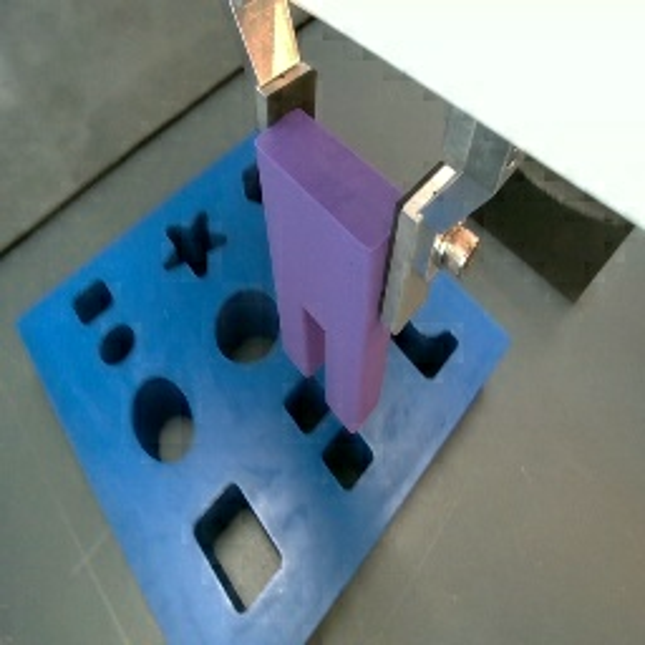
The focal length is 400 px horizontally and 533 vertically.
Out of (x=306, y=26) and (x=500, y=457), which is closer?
(x=500, y=457)

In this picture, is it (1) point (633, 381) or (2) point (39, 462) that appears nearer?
(2) point (39, 462)

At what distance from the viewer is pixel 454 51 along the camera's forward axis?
6.8 cm

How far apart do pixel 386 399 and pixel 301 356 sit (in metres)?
0.057

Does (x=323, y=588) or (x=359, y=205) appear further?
(x=323, y=588)

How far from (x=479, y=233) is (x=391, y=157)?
10.1cm

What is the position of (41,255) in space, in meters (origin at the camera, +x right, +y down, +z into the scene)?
(-0.236, -0.045, 0.337)

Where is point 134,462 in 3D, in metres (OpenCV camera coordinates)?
(-0.101, 0.058, 0.220)

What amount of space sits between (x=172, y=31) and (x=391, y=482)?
37.8 centimetres

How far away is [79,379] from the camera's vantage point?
239mm

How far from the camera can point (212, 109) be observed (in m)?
0.412

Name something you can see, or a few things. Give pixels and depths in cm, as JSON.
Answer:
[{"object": "board", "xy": [152, 495], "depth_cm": 21.3}]

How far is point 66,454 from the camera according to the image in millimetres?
271

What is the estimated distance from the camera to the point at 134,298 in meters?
0.262

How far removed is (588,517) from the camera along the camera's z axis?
0.257m

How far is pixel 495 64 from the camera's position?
0.064m

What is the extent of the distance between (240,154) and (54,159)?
6.87 inches

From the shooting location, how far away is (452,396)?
9.31 inches
